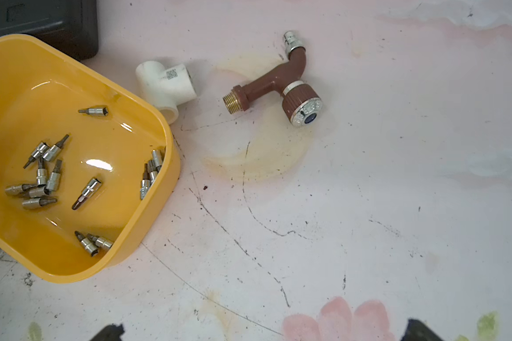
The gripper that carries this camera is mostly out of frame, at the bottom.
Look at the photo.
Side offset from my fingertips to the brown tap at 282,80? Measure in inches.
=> 0.9in to the right
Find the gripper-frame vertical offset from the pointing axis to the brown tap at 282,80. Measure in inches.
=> 0.9in up
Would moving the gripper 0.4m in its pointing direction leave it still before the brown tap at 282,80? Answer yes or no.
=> No
